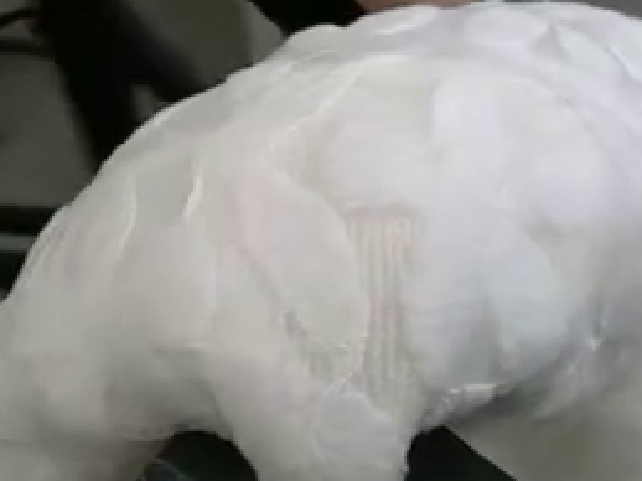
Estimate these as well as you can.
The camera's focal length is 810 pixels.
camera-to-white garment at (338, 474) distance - 7.2 centimetres
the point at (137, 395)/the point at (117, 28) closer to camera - the point at (137, 395)
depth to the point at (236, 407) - 7.4 centimetres
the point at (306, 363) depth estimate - 7.4 centimetres
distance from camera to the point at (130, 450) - 8.5 centimetres
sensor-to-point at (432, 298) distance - 7.9 centimetres
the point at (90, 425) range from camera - 8.4 centimetres
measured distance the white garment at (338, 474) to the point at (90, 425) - 2.9 centimetres
